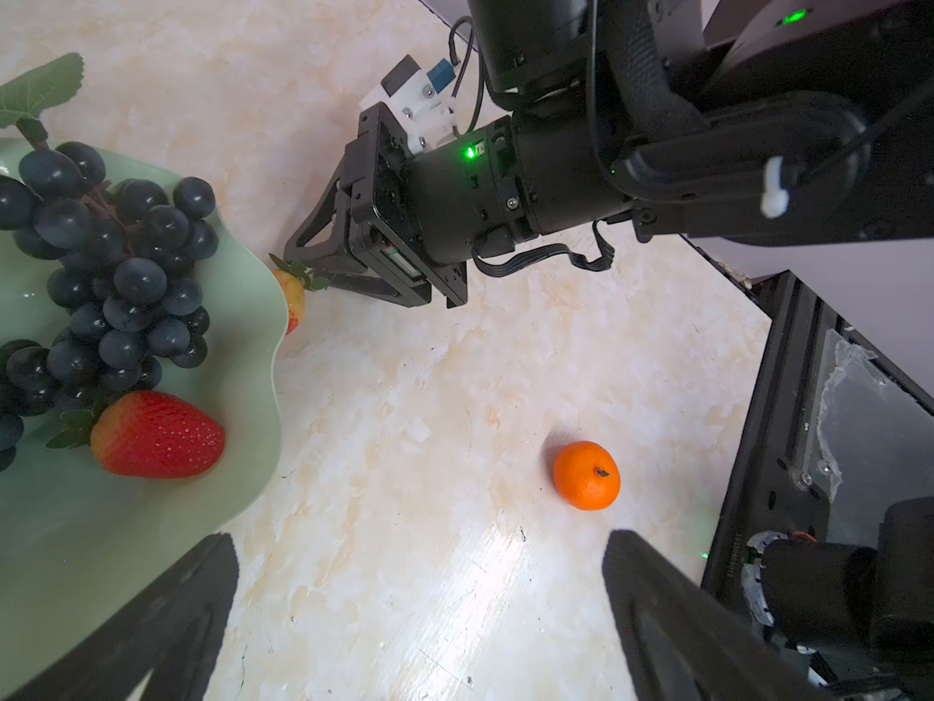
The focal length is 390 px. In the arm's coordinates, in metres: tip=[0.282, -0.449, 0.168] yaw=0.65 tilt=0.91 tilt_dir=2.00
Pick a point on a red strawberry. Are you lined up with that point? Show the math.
Red strawberry: pixel (156, 436)
Where the gripper would land if it went straight down: (343, 537)
Gap right in the picture: about -0.097 m
Gap up in the picture: about 0.043 m
Picture right, in the arm's axes = (cos(yaw), sin(yaw)) = (cos(0.65), sin(0.65)) = (0.796, 0.605)
Picture up, in the arm's axes = (-sin(yaw), cos(yaw)) = (-0.605, 0.796)
Move = gap right * picture right + gap up * picture up = -0.097 * (0.796, 0.605) + 0.043 * (-0.605, 0.796) = (-0.103, -0.024) m
New position = tip + move = (0.282, -0.449) + (-0.103, -0.024) = (0.179, -0.473) m
Length of the move = sqrt((-0.103)^2 + (-0.024)^2) = 0.106 m
Lined up (within 0.02 m)? 0.106 >= 0.02, so no
